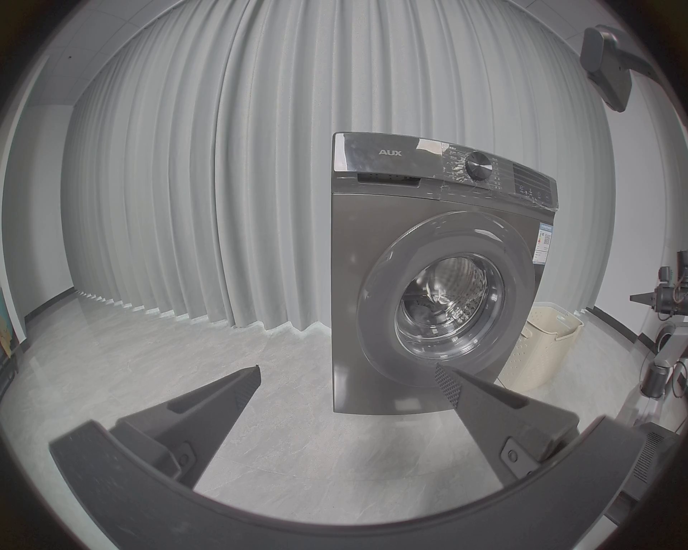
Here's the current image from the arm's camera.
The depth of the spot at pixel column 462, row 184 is 31 cm.
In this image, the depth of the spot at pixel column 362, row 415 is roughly 58 cm.
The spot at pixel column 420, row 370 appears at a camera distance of 48 cm.
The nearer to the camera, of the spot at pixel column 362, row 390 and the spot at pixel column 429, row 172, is the spot at pixel column 429, row 172.
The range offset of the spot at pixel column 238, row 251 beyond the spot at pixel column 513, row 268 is 56 cm.
